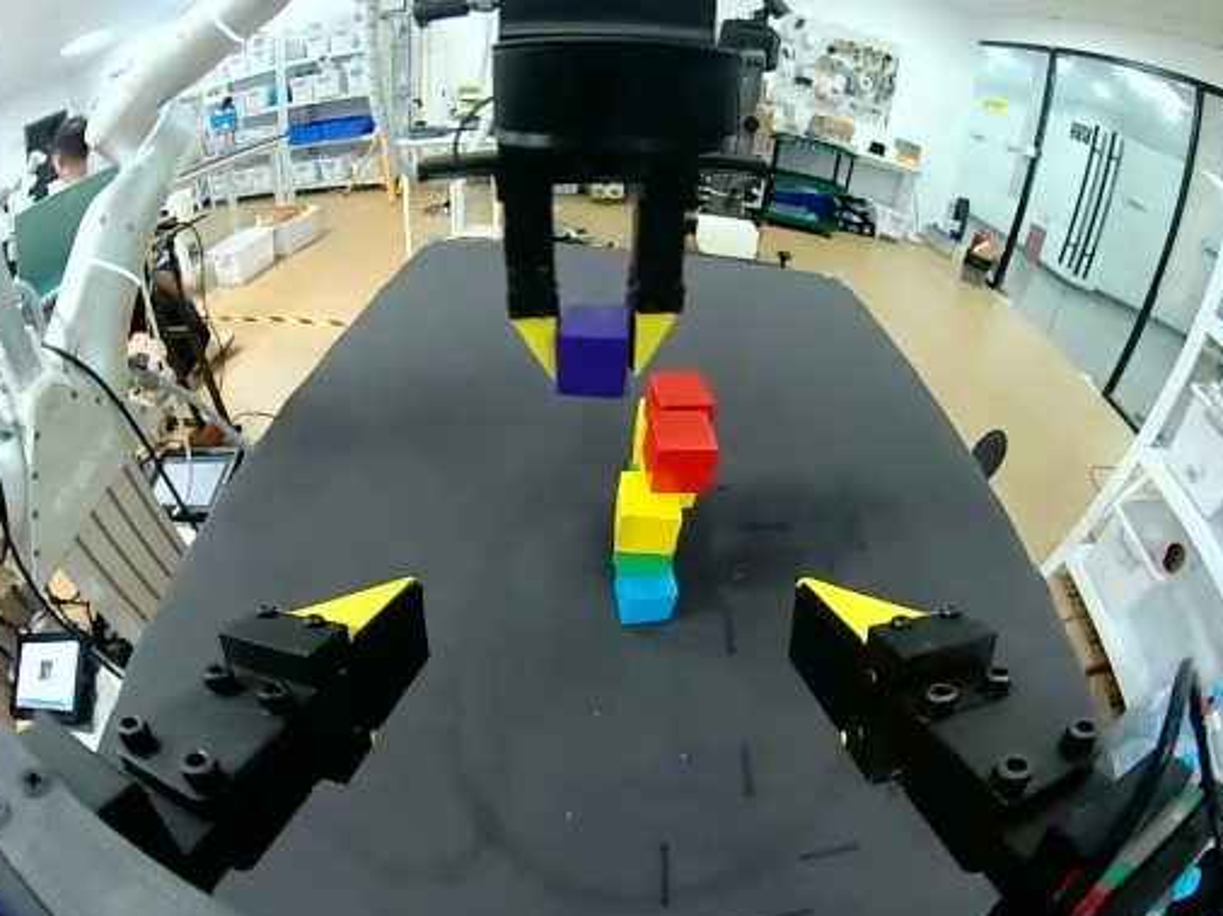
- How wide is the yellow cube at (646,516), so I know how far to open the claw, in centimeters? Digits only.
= 3.1
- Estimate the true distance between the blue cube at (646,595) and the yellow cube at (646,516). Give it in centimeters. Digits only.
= 5.9
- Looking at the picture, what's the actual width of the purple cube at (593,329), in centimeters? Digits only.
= 3.0
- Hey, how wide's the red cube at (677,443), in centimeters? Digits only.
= 3.3
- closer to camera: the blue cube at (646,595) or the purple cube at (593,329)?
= purple cube
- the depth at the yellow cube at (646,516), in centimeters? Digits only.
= 24.2
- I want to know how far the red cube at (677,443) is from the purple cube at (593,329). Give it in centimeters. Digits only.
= 6.8
